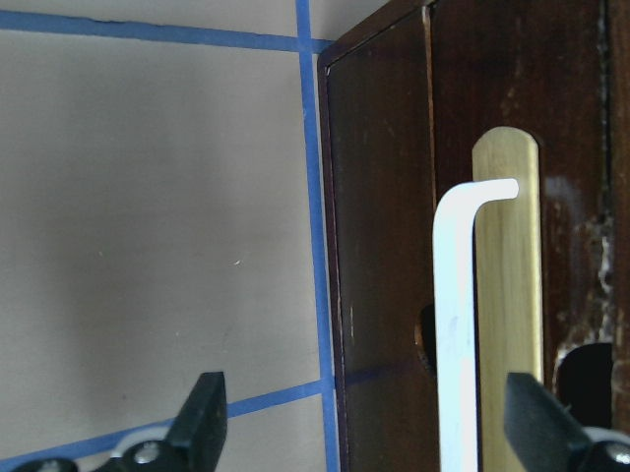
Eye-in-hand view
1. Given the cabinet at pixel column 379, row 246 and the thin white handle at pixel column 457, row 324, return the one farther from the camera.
the cabinet
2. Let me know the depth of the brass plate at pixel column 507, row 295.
around 7.4in
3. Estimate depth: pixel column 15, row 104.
around 10.0in
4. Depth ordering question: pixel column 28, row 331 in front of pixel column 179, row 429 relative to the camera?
no
